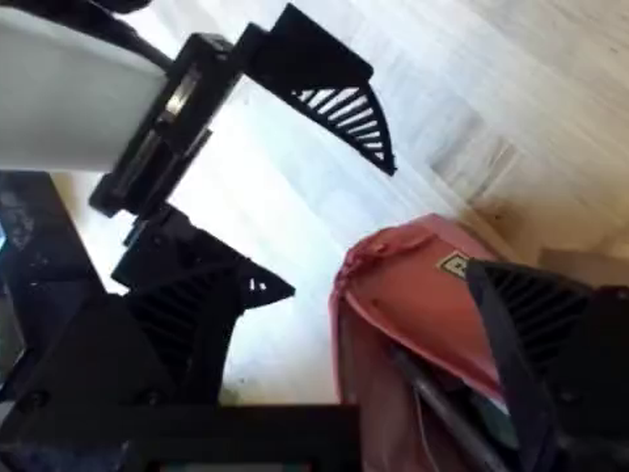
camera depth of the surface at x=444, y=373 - 26 cm
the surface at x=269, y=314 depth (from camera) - 42 cm
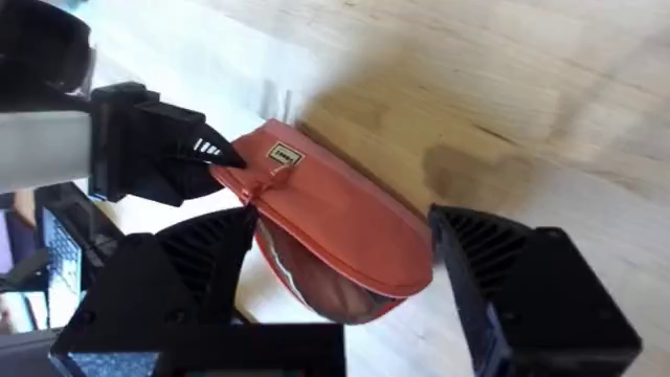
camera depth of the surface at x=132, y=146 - 34 cm
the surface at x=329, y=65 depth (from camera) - 38 cm
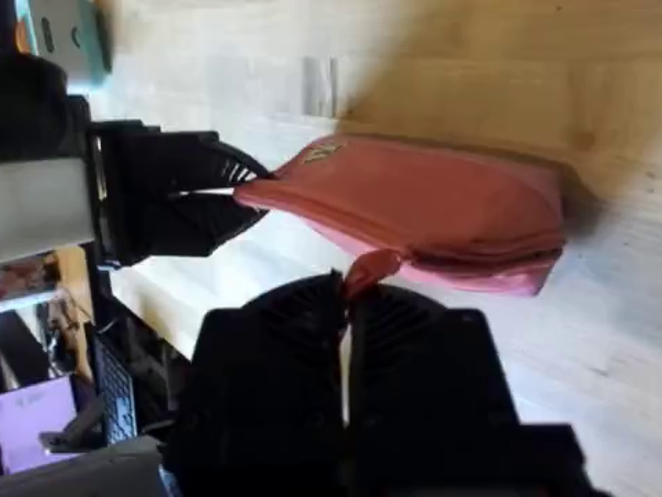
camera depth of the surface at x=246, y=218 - 37 cm
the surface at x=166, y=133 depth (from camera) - 35 cm
